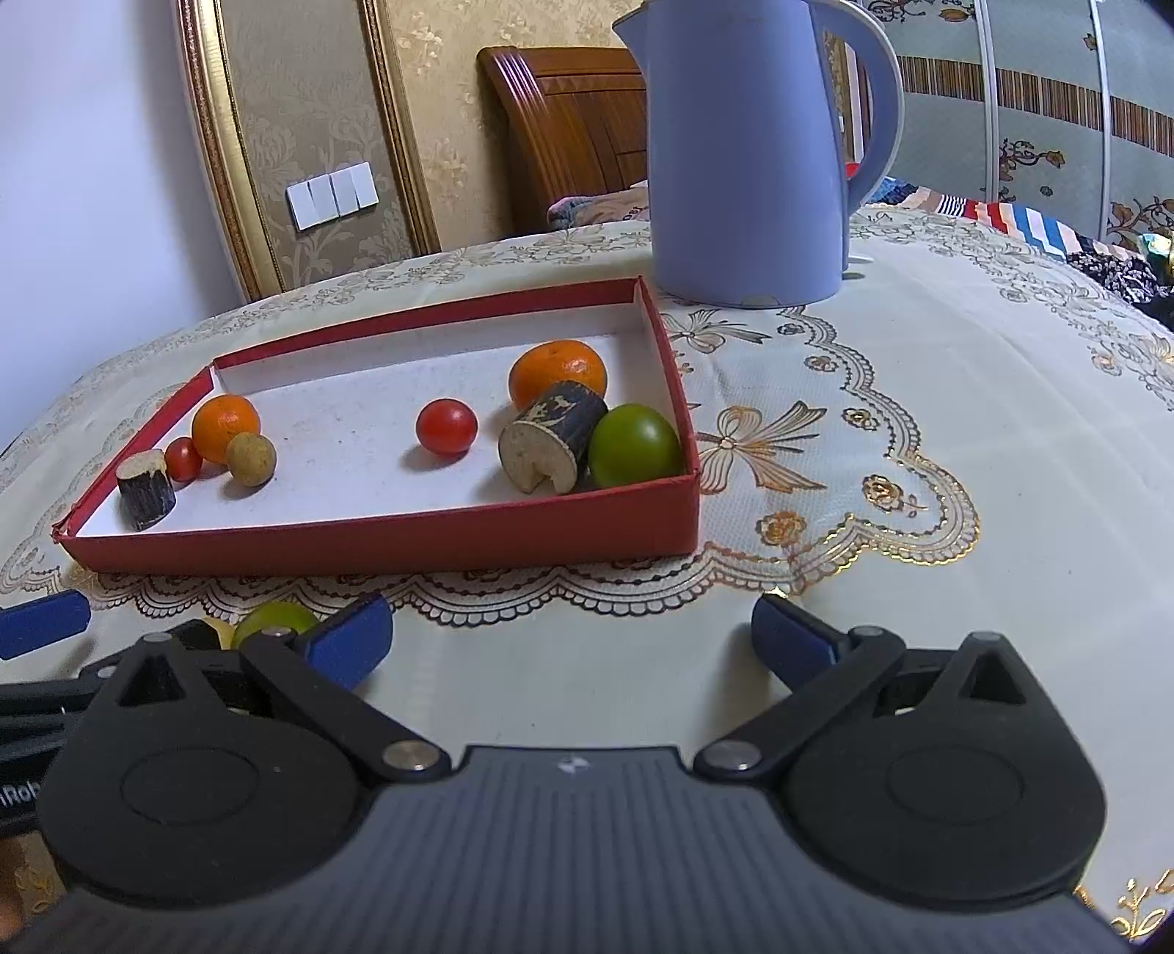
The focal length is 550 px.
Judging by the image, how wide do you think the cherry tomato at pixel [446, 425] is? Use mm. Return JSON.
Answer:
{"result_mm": 27}
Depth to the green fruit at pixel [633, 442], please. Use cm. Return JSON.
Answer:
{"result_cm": 19.0}
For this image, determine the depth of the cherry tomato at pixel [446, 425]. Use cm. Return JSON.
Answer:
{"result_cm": 23.4}
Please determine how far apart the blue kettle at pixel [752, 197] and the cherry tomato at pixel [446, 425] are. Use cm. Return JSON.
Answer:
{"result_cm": 24.6}
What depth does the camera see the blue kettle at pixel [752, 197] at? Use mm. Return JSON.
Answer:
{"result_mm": 312}
